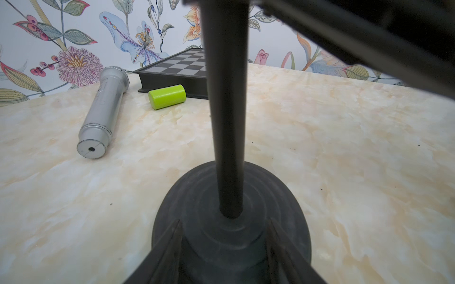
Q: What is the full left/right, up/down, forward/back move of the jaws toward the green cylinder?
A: Left 3.7 in / up 1.0 in / forward 8.2 in.
